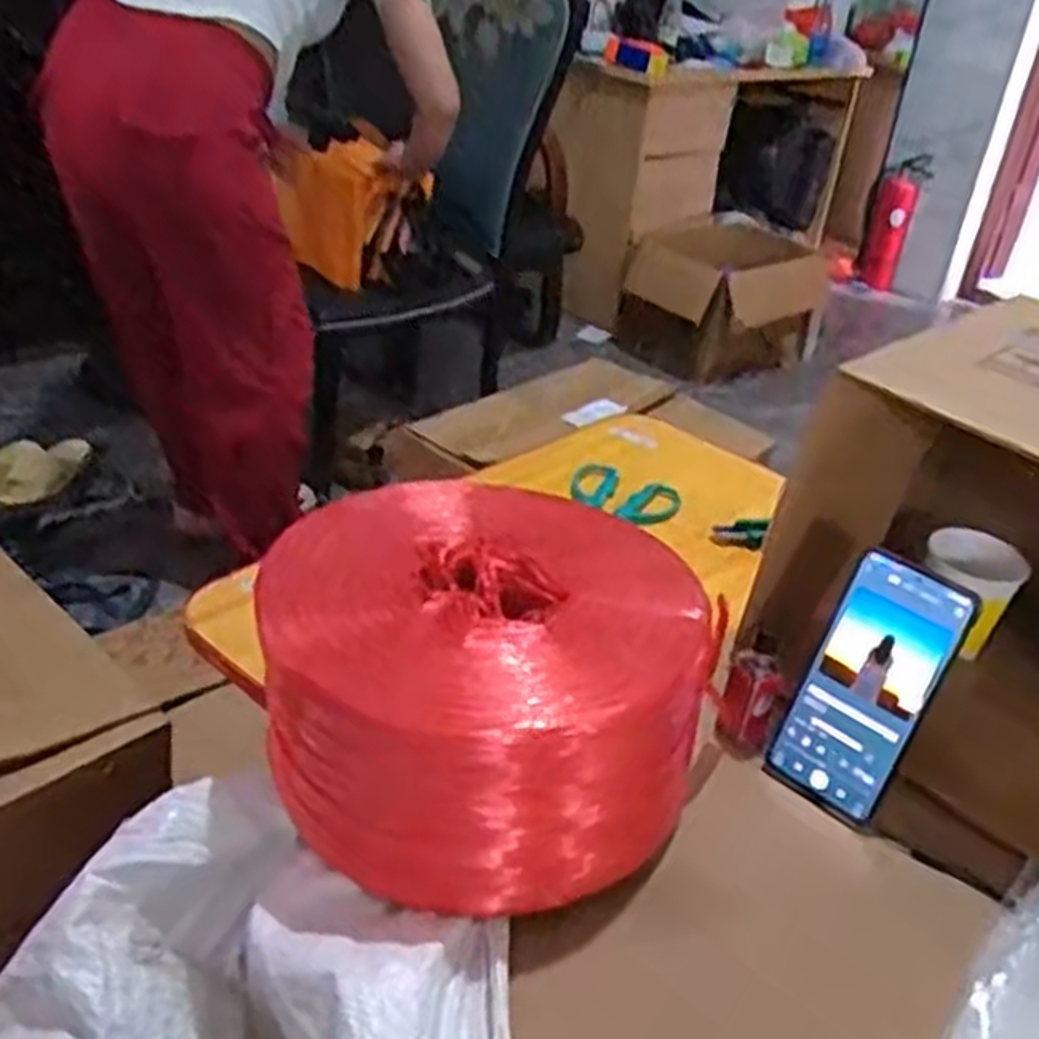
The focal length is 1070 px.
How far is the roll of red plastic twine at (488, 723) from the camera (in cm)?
64.1
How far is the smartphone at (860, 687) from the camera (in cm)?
64.9
